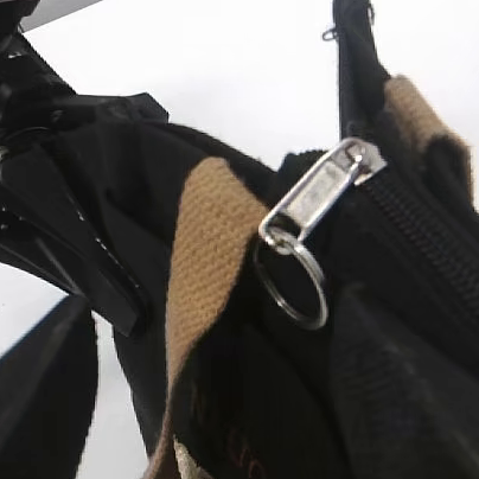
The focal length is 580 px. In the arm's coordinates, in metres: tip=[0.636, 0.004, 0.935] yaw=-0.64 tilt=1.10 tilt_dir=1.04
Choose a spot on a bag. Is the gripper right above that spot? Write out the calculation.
Bag: pixel (353, 356)
Going straight down, the gripper lands at: (244, 402)
Error right in the picture ≈ 0.027 m
Error up in the picture ≈ -0.010 m, after correcting for the viewing angle (in raw pixels, the point is above the landing spot)
Picture right, in the arm's axes = (cos(yaw), sin(yaw)) = (cos(-0.64), sin(-0.64)) = (0.802, -0.597)
Picture up, in the arm's axes = (-sin(yaw), cos(yaw)) = (0.597, 0.802)
Move = error right * picture right + error up * picture up = 0.027 * (0.802, -0.597) + (-0.010) * (0.597, 0.802) = (0.016, -0.024) m
Target = tip + move = (0.636, 0.004) + (0.016, -0.024) = (0.652, -0.020) m
Distance to move = sqrt(0.016^2 + (-0.024)^2) = 0.029 m
Lined up (within 0.02 m)? 0.029 >= 0.02, so no
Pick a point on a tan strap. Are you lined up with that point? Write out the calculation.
Tan strap: pixel (222, 216)
Going straight down, the gripper lands at: (244, 402)
Error right in the picture ≈ 0.004 m
Error up in the picture ≈ 0.022 m
Picture right, in the arm's axes = (cos(yaw), sin(yaw)) = (cos(-0.64), sin(-0.64)) = (0.802, -0.597)
Picture up, in the arm's axes = (-sin(yaw), cos(yaw)) = (0.597, 0.802)
Move = error right * picture right + error up * picture up = 0.004 * (0.802, -0.597) + 0.022 * (0.597, 0.802) = (0.016, 0.015) m
Target = tip + move = (0.636, 0.004) + (0.016, 0.015) = (0.652, 0.019) m
Distance to move = sqrt(0.016^2 + 0.015^2) = 0.022 m
Lined up (within 0.02 m)? 0.022 >= 0.02, so no
